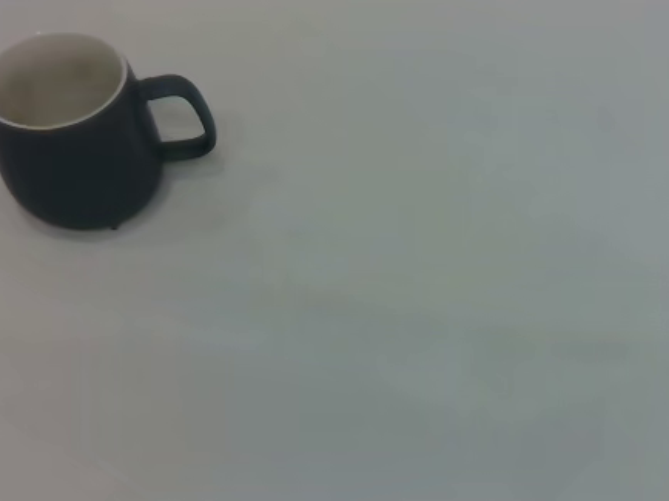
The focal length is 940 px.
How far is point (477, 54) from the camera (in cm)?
65.5
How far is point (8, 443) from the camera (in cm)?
49.2
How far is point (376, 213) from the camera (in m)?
0.580
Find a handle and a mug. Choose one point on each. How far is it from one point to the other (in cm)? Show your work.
Handle: at (171, 85), depth ≈ 53.8 cm
Mug: at (79, 150), depth ≈ 50.8 cm
Gap across the image ≈ 5.9 cm
Depth gap = 53.8 − 50.8 = 3.0 cm
Straight-line distance = √(gap across the image² + depth gap²) = √(5.9² + 3.0²) = 6.6 cm
